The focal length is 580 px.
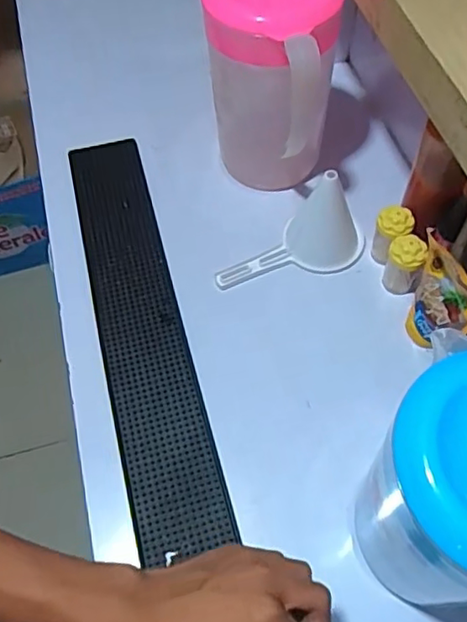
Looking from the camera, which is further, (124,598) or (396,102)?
(396,102)

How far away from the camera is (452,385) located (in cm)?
38.3

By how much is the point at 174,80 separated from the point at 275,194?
0.262m

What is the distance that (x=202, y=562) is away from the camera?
400 millimetres

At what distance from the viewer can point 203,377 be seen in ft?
2.258

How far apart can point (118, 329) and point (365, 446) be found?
0.324 m

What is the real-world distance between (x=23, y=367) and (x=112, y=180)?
952mm

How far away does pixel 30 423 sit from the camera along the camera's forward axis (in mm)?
1517

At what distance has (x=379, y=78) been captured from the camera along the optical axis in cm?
92.0

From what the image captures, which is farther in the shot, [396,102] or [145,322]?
[396,102]

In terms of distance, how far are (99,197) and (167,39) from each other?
331 mm

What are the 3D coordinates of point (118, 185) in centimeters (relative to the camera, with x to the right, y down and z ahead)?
(-15.6, -17.1, 79.0)

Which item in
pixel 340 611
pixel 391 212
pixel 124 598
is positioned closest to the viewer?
pixel 124 598

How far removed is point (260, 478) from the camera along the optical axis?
0.620 meters

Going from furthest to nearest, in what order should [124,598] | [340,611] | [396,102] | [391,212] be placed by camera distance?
[396,102] → [391,212] → [340,611] → [124,598]

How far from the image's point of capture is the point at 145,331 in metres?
0.712

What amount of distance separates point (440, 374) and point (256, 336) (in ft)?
1.101

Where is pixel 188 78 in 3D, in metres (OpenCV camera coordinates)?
(-0.068, -0.357, 0.886)

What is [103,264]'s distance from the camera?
0.753 meters

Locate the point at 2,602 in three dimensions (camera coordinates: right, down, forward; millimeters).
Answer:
(-143, 181, 370)

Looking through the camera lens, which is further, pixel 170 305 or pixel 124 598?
pixel 170 305

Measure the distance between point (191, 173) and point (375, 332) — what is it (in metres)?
0.362

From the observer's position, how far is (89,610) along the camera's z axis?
1.210ft
